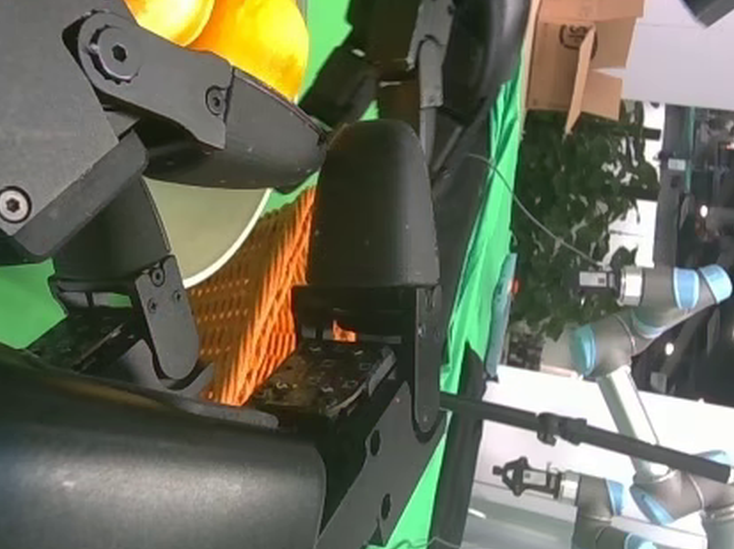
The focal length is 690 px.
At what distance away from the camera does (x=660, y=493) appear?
5.193 feet

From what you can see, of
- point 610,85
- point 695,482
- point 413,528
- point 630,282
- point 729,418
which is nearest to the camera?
point 413,528

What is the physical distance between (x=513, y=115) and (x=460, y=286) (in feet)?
1.24

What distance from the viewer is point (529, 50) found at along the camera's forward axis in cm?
218.9

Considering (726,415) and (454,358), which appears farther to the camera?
(726,415)

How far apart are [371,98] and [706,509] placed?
1.61m

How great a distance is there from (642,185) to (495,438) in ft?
10.26

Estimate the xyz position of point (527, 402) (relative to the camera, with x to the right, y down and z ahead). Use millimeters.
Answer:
(451, 364, 1962)

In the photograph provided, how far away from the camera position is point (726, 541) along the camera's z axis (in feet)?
5.09

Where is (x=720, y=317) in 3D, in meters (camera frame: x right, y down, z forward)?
(2.618, 0.325, 5.212)

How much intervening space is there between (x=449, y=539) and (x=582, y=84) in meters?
1.56

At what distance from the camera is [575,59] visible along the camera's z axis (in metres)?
2.20

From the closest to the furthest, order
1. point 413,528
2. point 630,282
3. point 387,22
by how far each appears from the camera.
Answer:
1. point 387,22
2. point 413,528
3. point 630,282

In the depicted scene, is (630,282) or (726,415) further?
(726,415)

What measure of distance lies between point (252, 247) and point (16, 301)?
0.401 ft

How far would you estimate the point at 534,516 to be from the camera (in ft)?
5.18

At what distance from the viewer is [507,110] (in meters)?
1.25

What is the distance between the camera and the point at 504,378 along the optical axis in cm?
200.4

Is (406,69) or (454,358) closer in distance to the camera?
(406,69)

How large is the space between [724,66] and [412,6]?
249.9 cm

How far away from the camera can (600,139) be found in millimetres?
4158

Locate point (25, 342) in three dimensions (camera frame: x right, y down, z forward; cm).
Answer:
(-14.9, 3.0, 29.3)

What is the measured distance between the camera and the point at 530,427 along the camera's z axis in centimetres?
89.8
